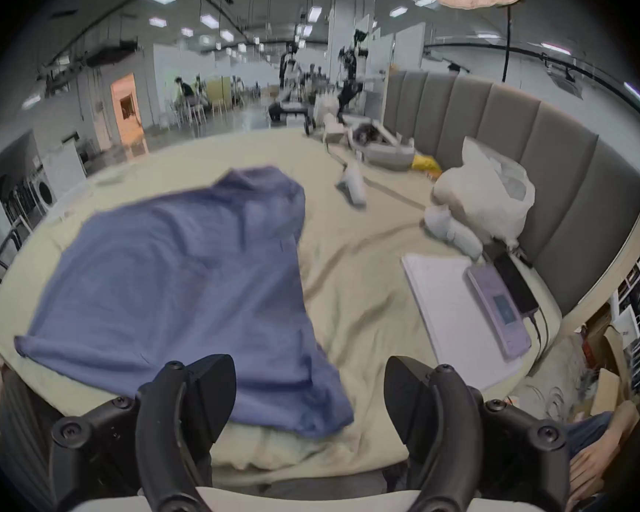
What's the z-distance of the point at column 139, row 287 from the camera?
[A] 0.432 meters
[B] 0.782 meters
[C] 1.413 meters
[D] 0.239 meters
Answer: [D]
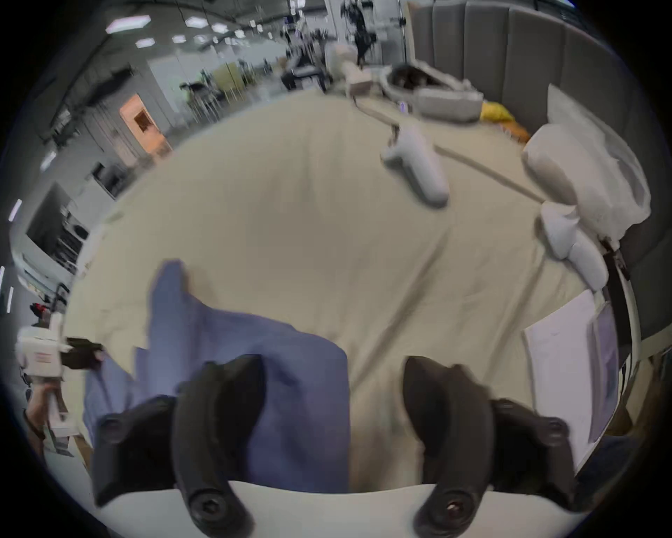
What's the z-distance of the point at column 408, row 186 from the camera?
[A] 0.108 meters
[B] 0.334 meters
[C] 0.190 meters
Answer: [C]
